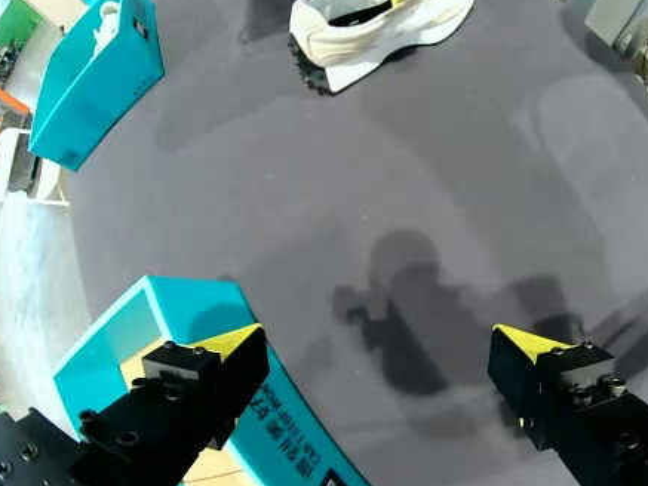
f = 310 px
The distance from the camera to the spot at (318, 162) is 35.4 cm.
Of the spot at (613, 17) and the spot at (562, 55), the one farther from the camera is the spot at (613, 17).
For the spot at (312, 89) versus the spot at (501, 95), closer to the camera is the spot at (501, 95).
